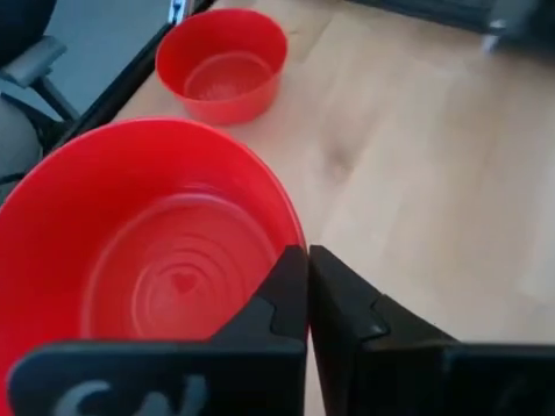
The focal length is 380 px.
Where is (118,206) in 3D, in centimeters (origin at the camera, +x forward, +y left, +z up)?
(15.5, 6.6, 0.1)

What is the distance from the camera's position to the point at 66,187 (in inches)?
5.53

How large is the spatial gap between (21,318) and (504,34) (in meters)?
0.448

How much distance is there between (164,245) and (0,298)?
0.196 ft

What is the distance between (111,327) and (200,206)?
0.061m

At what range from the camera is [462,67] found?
0.402 meters

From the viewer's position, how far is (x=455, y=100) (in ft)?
1.253

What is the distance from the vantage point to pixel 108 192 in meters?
0.150

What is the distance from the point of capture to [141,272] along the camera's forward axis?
157mm

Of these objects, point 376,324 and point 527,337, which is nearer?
point 376,324

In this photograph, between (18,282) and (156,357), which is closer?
(156,357)

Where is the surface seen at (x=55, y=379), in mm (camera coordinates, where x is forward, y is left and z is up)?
(35, 21, -16)

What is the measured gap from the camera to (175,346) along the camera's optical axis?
0.114 ft

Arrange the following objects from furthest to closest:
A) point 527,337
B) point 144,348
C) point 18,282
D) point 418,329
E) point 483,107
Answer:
1. point 483,107
2. point 527,337
3. point 18,282
4. point 418,329
5. point 144,348

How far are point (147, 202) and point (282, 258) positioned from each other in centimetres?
8.6

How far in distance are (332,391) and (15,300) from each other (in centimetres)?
12.1

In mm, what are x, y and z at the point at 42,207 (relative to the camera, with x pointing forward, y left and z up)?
(138, 88, 0)

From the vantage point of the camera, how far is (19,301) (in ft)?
0.444

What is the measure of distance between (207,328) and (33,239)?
0.074m

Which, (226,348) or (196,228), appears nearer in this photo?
(226,348)

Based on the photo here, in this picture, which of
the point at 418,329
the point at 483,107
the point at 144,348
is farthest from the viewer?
the point at 483,107

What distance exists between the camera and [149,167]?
14.7 centimetres

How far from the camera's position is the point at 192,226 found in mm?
158
